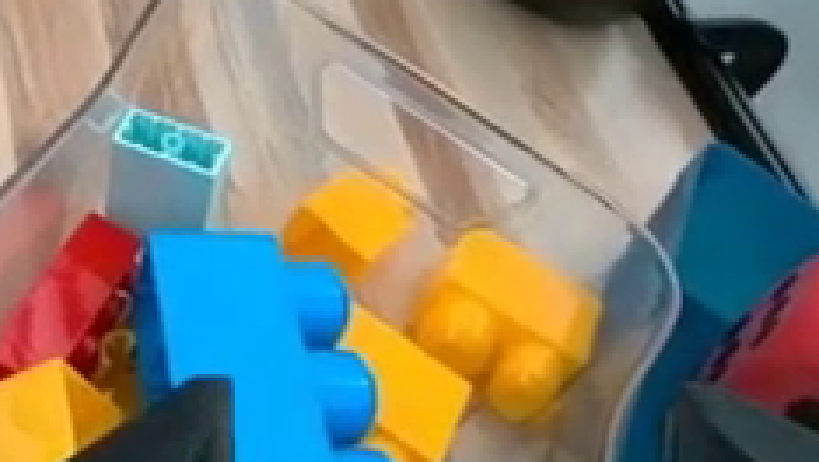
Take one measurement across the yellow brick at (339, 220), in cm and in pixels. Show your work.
Actual size ≈ 3.2 cm
Edges: (311, 192), (375, 256)
Apparent size = √((375 − 311)² + (256 − 192)²) = 91 px
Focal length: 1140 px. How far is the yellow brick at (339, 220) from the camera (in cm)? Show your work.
Depth = focal length × actual size / apparent size = 1140 × 3.2 / 91 = 40.1 cm
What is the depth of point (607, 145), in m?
0.584
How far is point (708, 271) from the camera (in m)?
0.522
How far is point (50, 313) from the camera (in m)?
0.301
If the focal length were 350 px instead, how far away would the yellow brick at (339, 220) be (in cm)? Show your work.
Depth = focal length × actual size / apparent size = 350 × 3.2 / 91 = 12.3 cm
